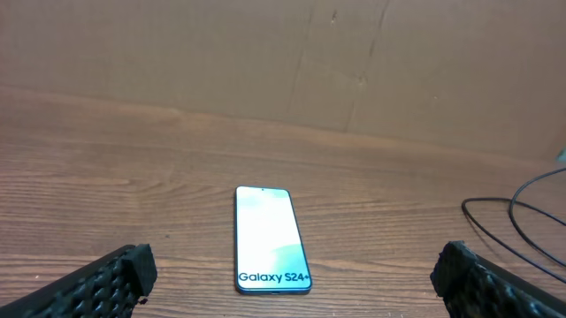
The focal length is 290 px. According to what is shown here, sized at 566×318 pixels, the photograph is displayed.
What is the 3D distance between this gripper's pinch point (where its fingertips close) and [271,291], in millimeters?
194

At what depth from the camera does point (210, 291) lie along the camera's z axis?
0.861ft

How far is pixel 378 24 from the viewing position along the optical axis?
56.8 cm

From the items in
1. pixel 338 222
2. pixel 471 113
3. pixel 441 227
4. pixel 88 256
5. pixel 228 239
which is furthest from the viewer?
pixel 471 113

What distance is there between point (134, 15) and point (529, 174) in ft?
3.012

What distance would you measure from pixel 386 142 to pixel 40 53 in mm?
696

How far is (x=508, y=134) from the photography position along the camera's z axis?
76.0 cm

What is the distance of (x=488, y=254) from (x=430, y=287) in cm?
13.8

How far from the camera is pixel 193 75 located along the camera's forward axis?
0.558 meters

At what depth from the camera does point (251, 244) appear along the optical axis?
0.306 metres

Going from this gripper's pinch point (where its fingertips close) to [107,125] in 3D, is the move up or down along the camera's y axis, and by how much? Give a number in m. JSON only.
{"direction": "up", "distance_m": 0.090}

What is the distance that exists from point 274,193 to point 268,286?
0.470ft

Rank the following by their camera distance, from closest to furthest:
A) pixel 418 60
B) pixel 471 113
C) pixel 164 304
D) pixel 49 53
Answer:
pixel 164 304 → pixel 49 53 → pixel 418 60 → pixel 471 113

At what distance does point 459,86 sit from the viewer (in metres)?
0.665

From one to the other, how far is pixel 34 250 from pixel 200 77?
0.395m

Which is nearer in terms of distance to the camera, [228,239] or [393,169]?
[228,239]

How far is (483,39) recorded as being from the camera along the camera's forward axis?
61.6 cm

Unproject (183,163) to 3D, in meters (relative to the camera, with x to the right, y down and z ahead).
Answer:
(-0.148, 0.006, 0.422)

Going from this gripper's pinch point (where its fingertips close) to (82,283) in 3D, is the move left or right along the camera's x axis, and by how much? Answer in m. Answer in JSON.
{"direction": "left", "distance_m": 0.046}

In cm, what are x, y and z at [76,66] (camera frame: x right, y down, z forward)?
(-37.6, -17.0, 51.6)

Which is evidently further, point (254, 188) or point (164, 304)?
point (254, 188)

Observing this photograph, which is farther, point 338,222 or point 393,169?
point 393,169

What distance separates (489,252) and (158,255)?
429 mm

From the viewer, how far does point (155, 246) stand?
290 mm

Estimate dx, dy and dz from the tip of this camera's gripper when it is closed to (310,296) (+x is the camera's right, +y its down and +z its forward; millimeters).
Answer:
(27, 100, 185)

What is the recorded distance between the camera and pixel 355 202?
43.2 cm

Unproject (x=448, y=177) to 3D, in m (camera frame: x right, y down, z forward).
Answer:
(0.334, 0.035, 0.578)
